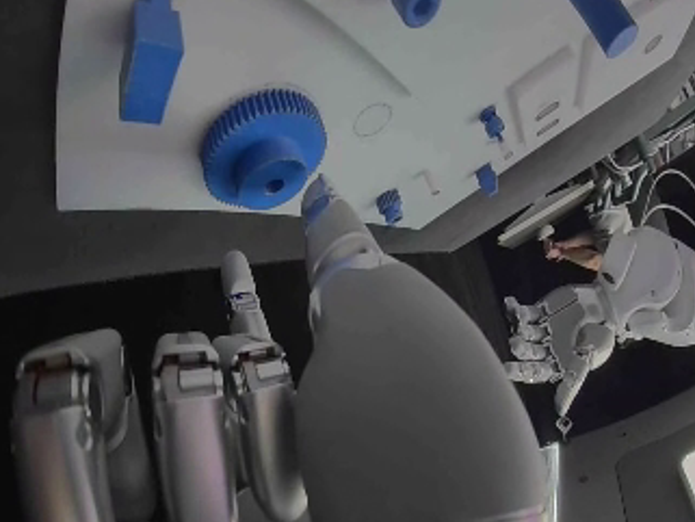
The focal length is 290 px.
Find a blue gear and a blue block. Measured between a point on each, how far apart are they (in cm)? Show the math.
Blue gear: at (265, 148), depth ~ 11.4 cm
Blue block: at (152, 57), depth ~ 5.2 cm
Offset across the image ~ 1.8 cm
Depth offset = 11.4 - 5.2 = 6.2 cm
Distance = sqrt(offset across the image**2 + depth offset**2) = sqrt(1.8**2 + 6.2**2) = 6.5 cm
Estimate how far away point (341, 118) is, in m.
0.136
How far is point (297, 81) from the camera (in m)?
0.106
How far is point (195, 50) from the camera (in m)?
0.077
